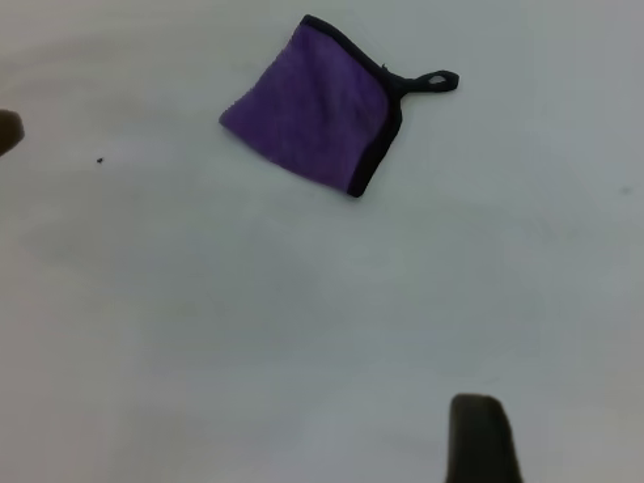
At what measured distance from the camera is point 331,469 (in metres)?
0.462

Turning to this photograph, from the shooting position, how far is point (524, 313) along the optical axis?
1.666ft

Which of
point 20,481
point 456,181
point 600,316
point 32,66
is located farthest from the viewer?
point 32,66

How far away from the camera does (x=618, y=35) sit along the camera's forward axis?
62.4 centimetres

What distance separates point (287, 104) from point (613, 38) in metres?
0.263

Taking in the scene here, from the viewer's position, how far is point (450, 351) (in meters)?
0.496

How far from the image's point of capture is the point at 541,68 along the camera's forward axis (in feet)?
1.997

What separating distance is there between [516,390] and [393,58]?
275 millimetres

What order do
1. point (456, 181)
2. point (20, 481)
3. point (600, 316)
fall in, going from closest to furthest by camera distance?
point (20, 481), point (600, 316), point (456, 181)

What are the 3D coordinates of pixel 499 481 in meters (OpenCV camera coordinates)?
(0.022, 0.030, 0.098)

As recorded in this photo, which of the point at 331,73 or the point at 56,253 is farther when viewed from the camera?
the point at 331,73

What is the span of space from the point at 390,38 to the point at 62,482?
0.394 metres

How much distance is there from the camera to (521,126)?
58.2cm

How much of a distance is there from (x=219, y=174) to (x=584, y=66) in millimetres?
292

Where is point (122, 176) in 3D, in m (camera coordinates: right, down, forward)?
(-0.140, -0.046, 0.564)

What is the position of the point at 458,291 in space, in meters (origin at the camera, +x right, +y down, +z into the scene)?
(0.089, 0.032, 0.516)

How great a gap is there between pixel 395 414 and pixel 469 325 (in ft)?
0.248

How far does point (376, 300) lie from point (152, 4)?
0.314m

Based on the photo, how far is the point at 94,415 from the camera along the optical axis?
480 millimetres

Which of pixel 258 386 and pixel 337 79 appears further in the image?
pixel 337 79

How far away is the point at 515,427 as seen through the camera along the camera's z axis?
0.472 metres

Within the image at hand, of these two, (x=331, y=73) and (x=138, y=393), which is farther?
(x=331, y=73)

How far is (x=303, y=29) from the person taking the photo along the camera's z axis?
62.4cm
